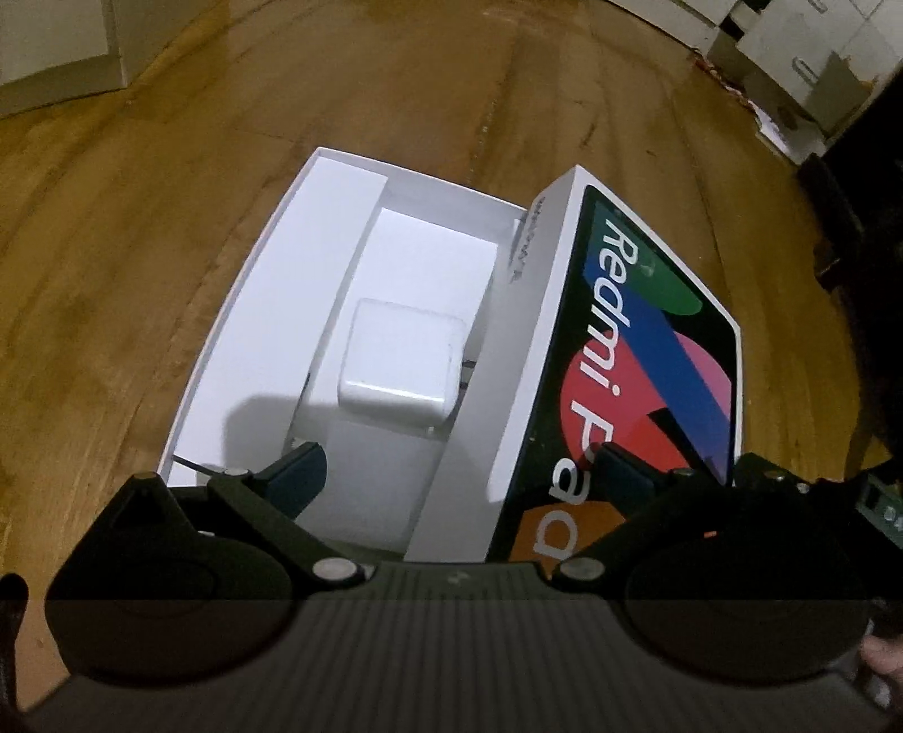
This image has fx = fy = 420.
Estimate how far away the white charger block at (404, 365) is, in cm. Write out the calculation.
Real size ≈ 5.3 cm
Edge pixels: (345, 353), (460, 377)
Size in pixels = sqrt((460 - 345)^2 + (377 - 353)^2) = 117 px
Depth = focal length * real size / size in pixels = 420 * 5.3 / 117 = 19.0 cm
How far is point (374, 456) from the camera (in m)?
0.195
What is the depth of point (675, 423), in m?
0.185
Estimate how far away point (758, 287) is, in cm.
37.4
